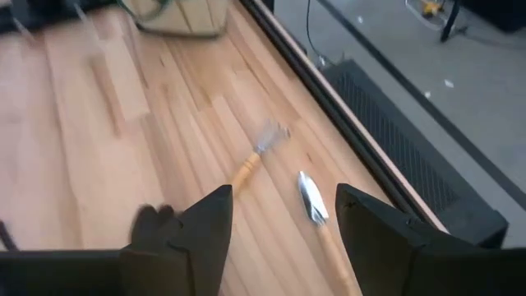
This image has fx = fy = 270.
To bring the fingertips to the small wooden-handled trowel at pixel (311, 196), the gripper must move 5.7 cm right, 12.7 cm down and 21.5 cm forward.
